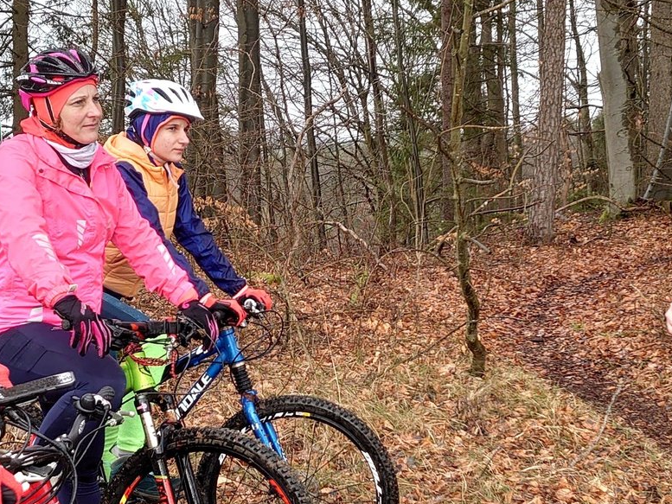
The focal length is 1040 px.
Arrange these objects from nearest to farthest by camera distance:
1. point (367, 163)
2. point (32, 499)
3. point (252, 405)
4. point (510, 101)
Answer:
point (32, 499) → point (252, 405) → point (367, 163) → point (510, 101)

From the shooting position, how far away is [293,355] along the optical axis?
29.5ft

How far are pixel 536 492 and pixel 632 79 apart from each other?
48.0 feet

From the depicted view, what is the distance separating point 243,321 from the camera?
469 centimetres

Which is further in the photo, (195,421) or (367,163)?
(367,163)

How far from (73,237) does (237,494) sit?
131 cm

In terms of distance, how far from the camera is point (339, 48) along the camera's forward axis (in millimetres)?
15032

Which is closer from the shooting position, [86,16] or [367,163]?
[367,163]

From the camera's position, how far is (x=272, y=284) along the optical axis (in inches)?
392

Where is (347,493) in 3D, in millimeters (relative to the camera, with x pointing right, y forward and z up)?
(58, 5273, -1243)

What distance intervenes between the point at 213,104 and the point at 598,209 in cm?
789

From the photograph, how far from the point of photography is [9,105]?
18.3 meters

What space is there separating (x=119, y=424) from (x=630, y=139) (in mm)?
15360

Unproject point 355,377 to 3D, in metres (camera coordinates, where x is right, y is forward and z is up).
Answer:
(0.15, 8.20, -1.00)

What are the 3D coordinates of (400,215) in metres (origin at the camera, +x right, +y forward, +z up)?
(0.91, 14.69, 0.49)

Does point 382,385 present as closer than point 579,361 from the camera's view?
Yes

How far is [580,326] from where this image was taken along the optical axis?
11.6 meters

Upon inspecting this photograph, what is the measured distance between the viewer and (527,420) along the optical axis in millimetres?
7780

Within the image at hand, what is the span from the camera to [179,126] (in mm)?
5420

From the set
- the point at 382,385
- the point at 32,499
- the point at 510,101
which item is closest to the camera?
the point at 32,499

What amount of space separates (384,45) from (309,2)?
12.9ft

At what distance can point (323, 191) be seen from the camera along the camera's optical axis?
16.5 metres

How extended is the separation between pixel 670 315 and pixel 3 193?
266cm
